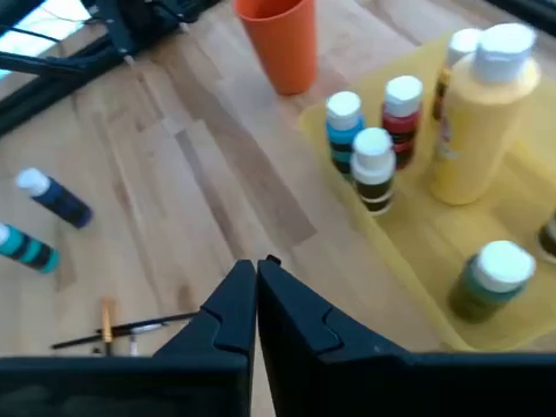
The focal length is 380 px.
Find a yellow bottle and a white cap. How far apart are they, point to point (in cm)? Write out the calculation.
Yellow bottle: pixel (496, 75), depth ≈ 22.8 cm
White cap: pixel (509, 39), depth ≈ 21.8 cm
Difference in the image plane ≈ 1.8 cm
Depth difference = 22.8 - 21.8 = 1.0 cm
Total distance = √(difference in the image plane² + depth difference²) = √(1.8² + 1.0²) = 2.1 cm
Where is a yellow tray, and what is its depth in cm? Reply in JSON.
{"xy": [429, 233], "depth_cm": 34.1}
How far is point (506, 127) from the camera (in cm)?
25.2
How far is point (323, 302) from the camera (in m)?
0.07
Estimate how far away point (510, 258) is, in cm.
22.1
